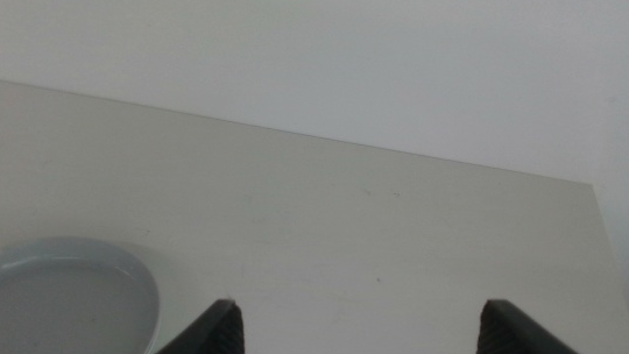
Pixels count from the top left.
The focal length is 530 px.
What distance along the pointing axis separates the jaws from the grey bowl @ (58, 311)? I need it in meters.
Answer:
0.272 meters.
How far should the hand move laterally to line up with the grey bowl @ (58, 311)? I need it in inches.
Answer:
9.3 inches left.
